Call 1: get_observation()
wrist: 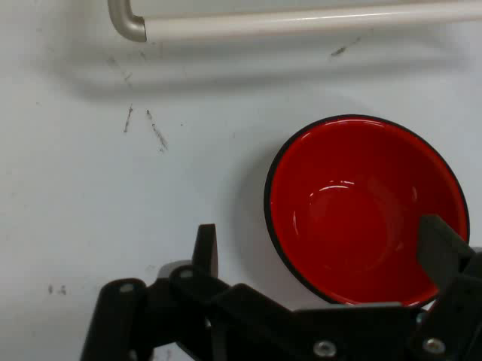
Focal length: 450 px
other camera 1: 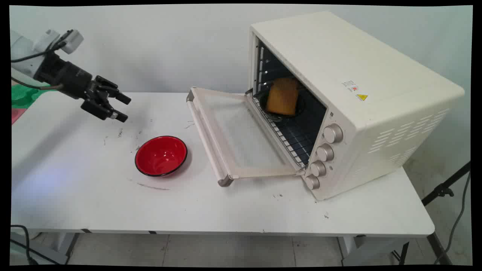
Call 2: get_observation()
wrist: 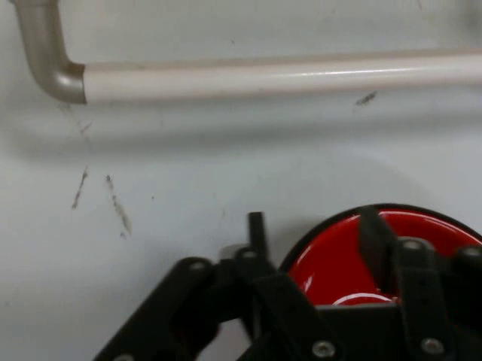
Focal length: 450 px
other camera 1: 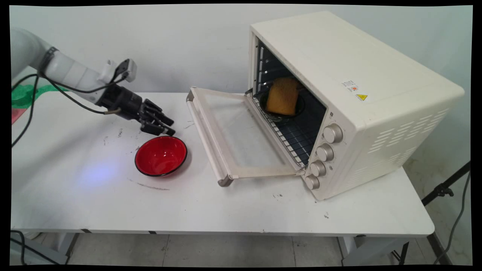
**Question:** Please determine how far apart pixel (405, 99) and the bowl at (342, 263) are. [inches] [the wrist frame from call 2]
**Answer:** Approx. 5.8 in

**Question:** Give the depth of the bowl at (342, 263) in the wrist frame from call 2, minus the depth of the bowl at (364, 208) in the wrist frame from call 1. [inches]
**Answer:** -4.8 in

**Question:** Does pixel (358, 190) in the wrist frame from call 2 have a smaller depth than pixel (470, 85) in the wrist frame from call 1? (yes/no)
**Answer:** Yes

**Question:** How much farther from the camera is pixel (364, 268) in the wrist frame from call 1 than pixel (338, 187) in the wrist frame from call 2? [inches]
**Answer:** 1.9 in

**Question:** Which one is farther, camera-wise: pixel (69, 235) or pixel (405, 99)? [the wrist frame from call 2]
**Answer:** Pixel (405, 99)

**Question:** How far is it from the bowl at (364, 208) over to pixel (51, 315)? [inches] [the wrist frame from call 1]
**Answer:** Approx. 9.8 in

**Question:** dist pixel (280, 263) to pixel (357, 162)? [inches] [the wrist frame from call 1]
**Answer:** Approx. 4.0 in

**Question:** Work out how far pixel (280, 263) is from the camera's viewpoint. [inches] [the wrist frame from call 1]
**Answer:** Approx. 14.1 in

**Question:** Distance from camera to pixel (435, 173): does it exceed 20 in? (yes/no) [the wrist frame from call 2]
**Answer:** No

